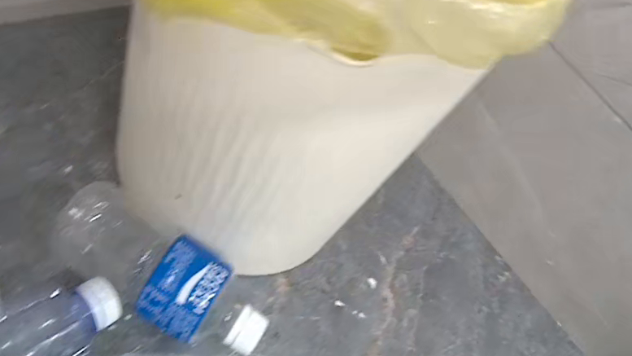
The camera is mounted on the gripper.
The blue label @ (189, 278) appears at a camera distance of 382 millimetres.
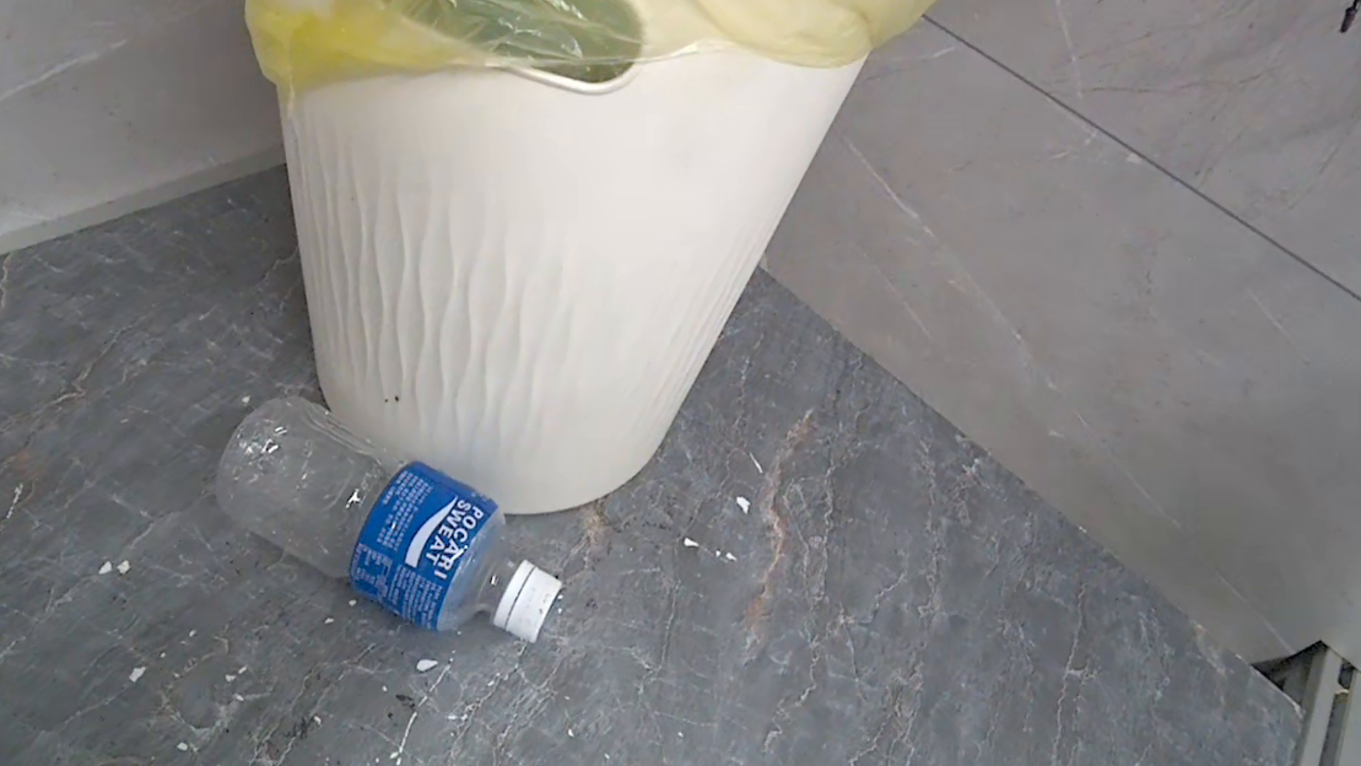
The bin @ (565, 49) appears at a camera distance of 235 millimetres.
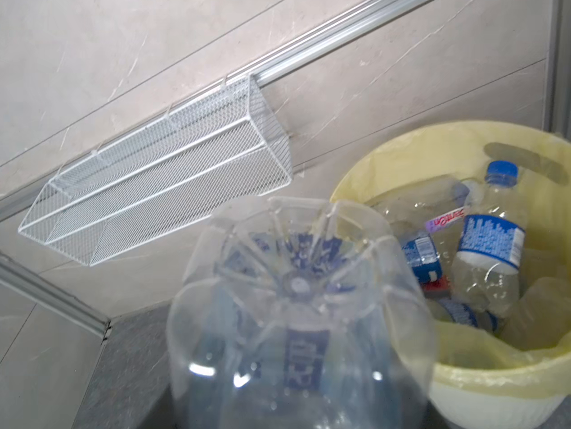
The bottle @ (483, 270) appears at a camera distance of 314 millimetres.
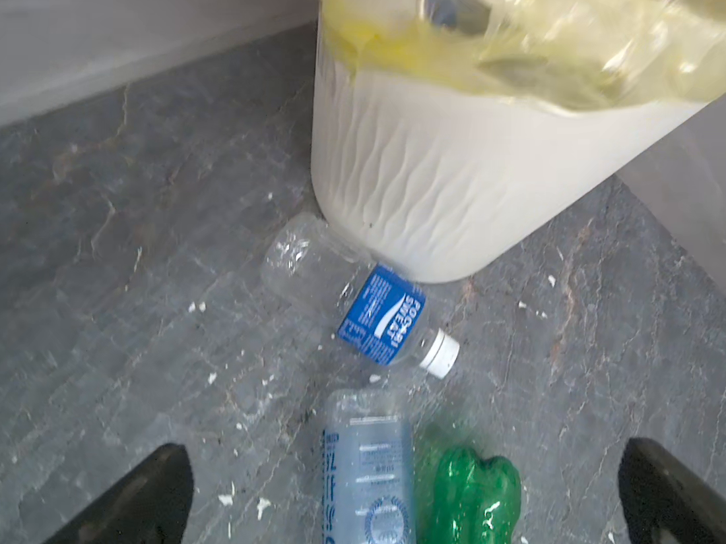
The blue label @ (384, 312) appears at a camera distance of 323 millimetres.
